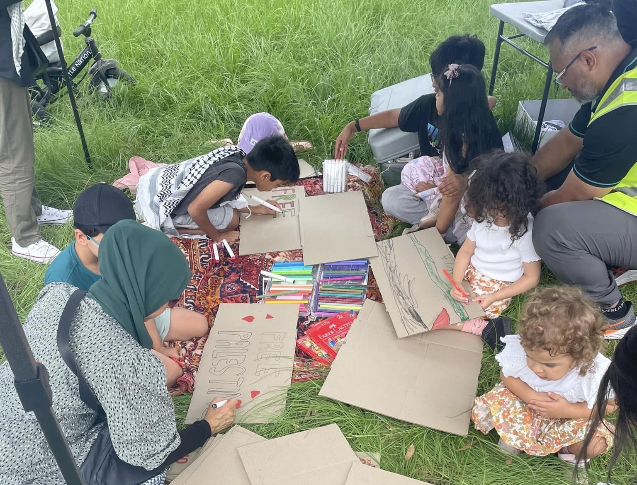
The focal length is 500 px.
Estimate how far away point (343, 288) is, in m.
2.553
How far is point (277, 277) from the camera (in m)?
2.621
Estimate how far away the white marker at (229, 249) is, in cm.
281.8
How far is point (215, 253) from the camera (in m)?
2.826
